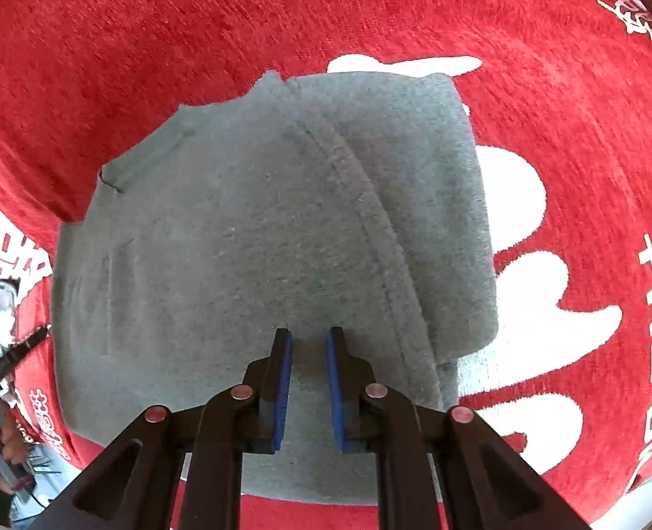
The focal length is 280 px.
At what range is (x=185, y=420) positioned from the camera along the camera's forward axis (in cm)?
6.8

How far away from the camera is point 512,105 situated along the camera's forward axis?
0.129m

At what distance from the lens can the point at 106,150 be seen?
0.207 metres

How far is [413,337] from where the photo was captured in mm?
112

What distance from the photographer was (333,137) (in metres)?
0.143

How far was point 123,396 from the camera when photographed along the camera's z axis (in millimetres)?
148

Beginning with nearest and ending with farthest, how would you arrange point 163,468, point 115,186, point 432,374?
point 163,468
point 432,374
point 115,186

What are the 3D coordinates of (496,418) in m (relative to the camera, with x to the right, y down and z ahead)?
(0.084, 0.074, 0.105)

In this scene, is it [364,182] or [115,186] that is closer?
[364,182]

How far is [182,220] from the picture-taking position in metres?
0.170

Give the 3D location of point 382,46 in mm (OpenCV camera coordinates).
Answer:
(44, -157, 158)

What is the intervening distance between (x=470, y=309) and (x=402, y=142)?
3.45 inches

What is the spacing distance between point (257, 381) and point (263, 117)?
0.513ft

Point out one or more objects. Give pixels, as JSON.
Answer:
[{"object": "red cloth", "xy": [178, 21]}]

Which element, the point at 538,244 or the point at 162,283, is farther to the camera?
the point at 162,283

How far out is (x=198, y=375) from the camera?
0.444 feet

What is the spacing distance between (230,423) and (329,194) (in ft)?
0.358

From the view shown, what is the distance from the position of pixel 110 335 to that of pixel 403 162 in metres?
0.229
